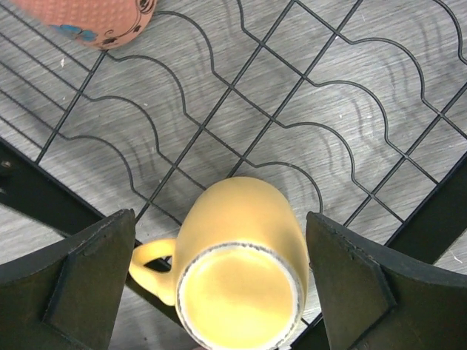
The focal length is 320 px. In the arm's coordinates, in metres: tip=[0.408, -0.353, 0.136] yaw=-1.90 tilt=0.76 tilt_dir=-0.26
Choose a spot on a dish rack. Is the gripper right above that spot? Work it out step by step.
Dish rack: pixel (426, 227)
Spot straight below the gripper: (220, 215)
Gap right in the picture ~ 0.133 m
Gap up in the picture ~ -0.020 m
Picture right, in the arm's axes = (cos(yaw), sin(yaw)) = (cos(-1.90), sin(-1.90)) = (-0.323, -0.946)
Picture up, in the arm's axes = (-sin(yaw), cos(yaw)) = (0.946, -0.323)
Move = gap right * picture right + gap up * picture up = 0.133 * (-0.323, -0.946) + (-0.020) * (0.946, -0.323) = (-0.062, -0.119) m
New position = tip + move = (0.408, -0.353) + (-0.062, -0.119) = (0.346, -0.472) m
Length of the move = sqrt((-0.062)**2 + (-0.119)**2) = 0.134 m
Lined up (within 0.02 m)? 0.134 >= 0.02, so no
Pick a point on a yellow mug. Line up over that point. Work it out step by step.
Yellow mug: pixel (232, 285)
Spot straight below the gripper: (220, 215)
Gap right in the picture ~ 0.007 m
Gap up in the picture ~ -0.026 m
Picture right, in the arm's axes = (cos(yaw), sin(yaw)) = (cos(-1.90), sin(-1.90)) = (-0.323, -0.946)
Picture up, in the arm's axes = (-sin(yaw), cos(yaw)) = (0.946, -0.323)
Move = gap right * picture right + gap up * picture up = 0.007 * (-0.323, -0.946) + (-0.026) * (0.946, -0.323) = (-0.027, 0.002) m
New position = tip + move = (0.408, -0.353) + (-0.027, 0.002) = (0.381, -0.351) m
Length of the move = sqrt((-0.027)**2 + 0.002**2) = 0.027 m
Lined up before the move (within 0.02 m)? 0.027 >= 0.02, so no
